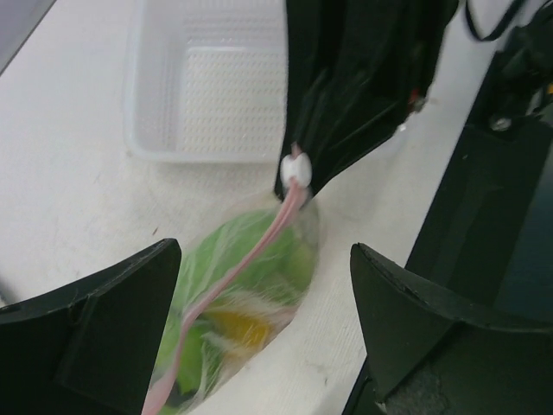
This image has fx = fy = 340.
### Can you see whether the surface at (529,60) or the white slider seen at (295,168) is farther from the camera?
Of the pair the surface at (529,60) and the white slider seen at (295,168), the one farther out is the surface at (529,60).

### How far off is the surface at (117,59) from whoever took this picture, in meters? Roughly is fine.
From the lens, the surface at (117,59) is about 0.55 m away.

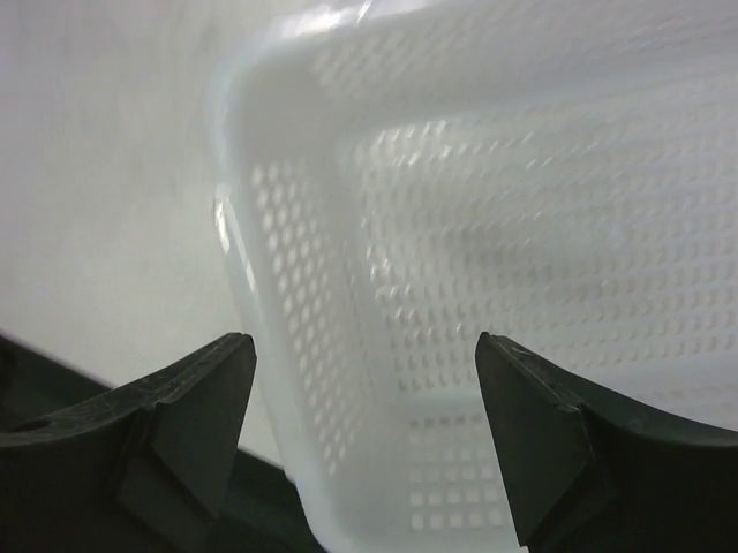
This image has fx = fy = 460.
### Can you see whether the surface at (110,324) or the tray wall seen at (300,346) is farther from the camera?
Of the pair the surface at (110,324) and the tray wall seen at (300,346), the one farther out is the surface at (110,324).

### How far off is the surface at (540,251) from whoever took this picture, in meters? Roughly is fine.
From the lens, the surface at (540,251) is about 0.29 m away.

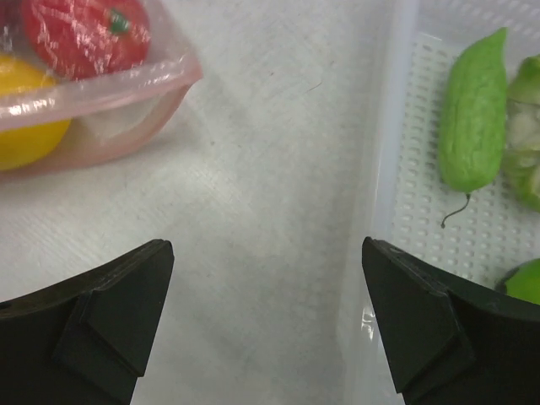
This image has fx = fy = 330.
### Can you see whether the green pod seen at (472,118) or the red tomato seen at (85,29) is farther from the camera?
Of the pair the green pod seen at (472,118) and the red tomato seen at (85,29), the one farther out is the green pod.

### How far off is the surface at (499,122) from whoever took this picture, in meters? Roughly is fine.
From the lens, the surface at (499,122) is about 0.24 m away.

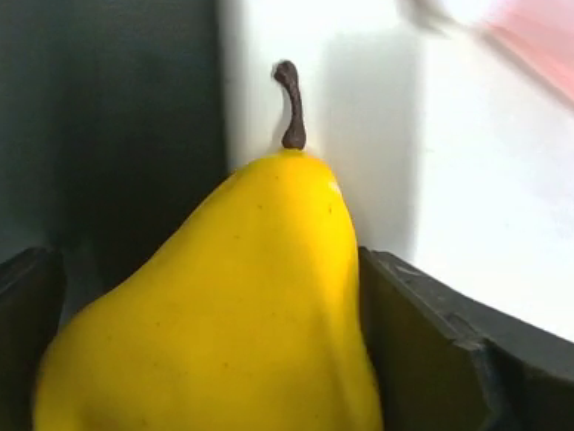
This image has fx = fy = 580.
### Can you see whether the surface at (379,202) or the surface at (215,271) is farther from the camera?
Of the pair the surface at (379,202) and the surface at (215,271), the one farther out is the surface at (379,202).

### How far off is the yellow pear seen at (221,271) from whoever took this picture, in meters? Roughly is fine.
From the lens, the yellow pear seen at (221,271) is about 0.12 m away.

